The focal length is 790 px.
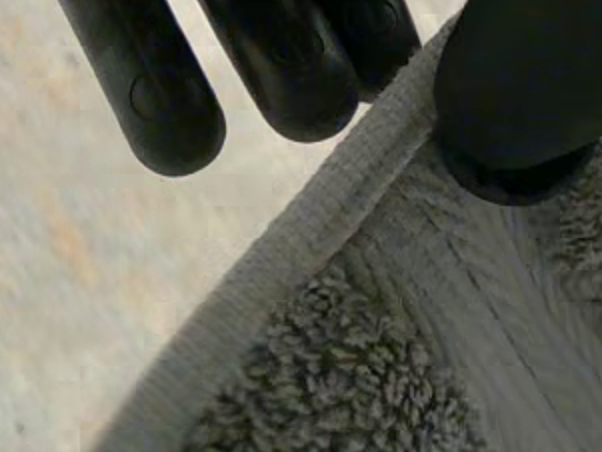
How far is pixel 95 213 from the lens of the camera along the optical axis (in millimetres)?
722

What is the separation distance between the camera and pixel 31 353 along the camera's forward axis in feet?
2.312

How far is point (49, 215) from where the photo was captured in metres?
0.721

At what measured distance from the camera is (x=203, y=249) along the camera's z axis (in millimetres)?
718

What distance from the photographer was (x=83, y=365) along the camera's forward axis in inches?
27.73

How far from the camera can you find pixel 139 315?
0.712 meters

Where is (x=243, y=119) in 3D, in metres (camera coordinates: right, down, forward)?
(-0.052, -0.099, 0.728)

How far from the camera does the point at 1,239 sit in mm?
718

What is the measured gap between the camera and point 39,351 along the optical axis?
70.5 centimetres

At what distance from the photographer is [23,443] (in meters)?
0.697
